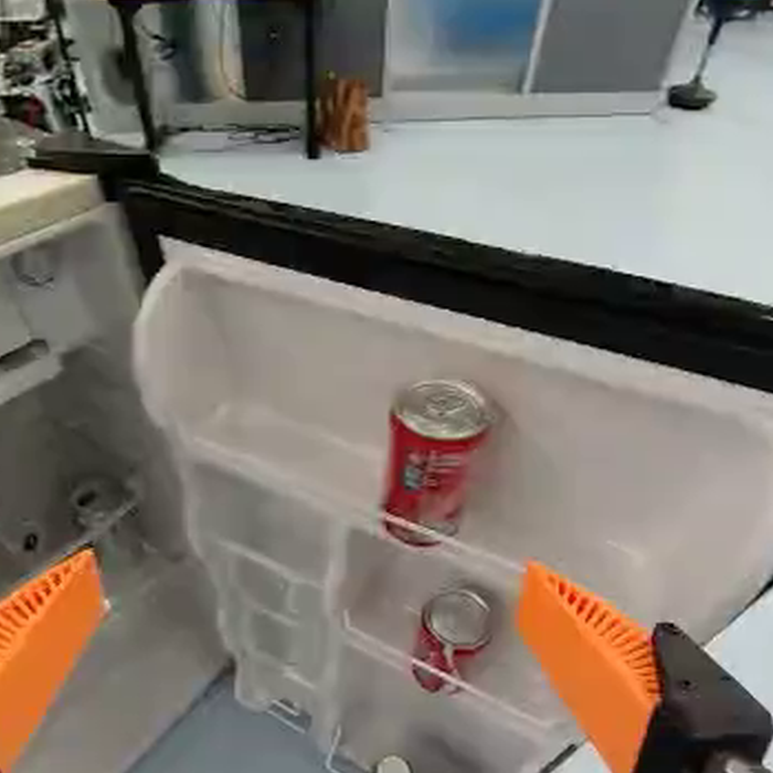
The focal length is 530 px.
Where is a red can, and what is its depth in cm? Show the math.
Pixel: (436, 458)
Opposite edges: (389, 446), (466, 473)
Apparent size = √((466 − 389)² + (473 − 446)²) = 82 px
Physical size ≈ 4.8 cm
Distance from the camera = focal length × physical size ÷ apparent size = 530 × 4.8 ÷ 82 = 31.0 cm
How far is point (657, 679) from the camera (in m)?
0.119
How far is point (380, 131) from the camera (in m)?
3.128
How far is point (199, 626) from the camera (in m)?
0.933
